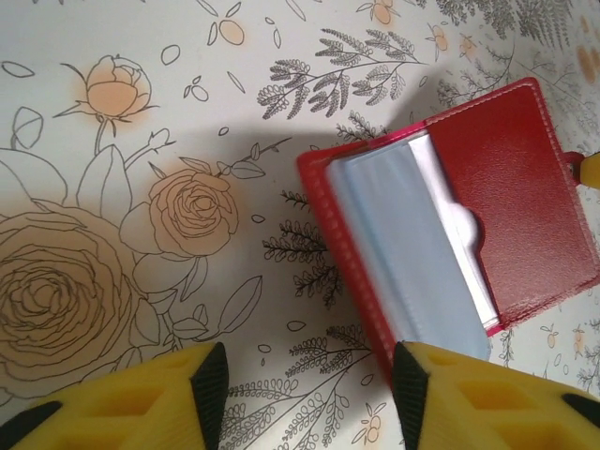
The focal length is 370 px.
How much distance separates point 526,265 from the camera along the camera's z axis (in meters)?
0.160

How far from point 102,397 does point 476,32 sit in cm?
27.2

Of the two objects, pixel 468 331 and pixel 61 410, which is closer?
pixel 61 410

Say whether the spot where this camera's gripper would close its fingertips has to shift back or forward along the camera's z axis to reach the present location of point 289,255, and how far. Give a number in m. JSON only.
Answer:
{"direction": "forward", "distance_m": 0.029}

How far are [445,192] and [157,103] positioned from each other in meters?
0.114

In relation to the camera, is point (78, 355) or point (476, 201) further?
point (476, 201)

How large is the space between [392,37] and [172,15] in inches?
4.34

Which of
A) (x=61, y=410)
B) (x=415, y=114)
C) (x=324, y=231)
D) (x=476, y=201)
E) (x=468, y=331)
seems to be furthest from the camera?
(x=415, y=114)

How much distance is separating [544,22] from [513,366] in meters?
0.291

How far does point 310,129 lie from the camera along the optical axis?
0.452 ft

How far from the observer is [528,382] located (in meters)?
0.067

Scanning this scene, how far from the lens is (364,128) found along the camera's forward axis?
15.5 cm

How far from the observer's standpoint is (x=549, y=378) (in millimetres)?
208

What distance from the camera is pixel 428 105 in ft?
0.611

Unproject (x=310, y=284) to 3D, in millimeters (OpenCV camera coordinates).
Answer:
(3, 20, 125)

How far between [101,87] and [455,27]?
205 millimetres

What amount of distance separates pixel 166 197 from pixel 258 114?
0.044 metres

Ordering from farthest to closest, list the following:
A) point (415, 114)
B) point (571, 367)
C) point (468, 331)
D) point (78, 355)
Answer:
point (571, 367), point (415, 114), point (468, 331), point (78, 355)

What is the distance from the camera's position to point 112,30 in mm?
102

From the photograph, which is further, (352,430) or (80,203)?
(352,430)

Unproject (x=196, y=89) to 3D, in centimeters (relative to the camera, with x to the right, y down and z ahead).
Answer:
(-3.3, -4.3, 11.4)

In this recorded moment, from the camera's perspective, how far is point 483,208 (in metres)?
0.154

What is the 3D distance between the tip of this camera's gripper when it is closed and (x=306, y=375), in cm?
2.8

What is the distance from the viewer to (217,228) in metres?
0.110

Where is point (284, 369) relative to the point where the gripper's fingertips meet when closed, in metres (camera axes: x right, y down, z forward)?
(-0.008, 0.011, 0.020)

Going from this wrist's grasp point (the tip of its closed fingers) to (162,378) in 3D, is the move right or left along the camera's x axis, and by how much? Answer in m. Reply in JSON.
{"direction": "left", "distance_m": 0.029}

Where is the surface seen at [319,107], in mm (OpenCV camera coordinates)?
(6, -46, 142)
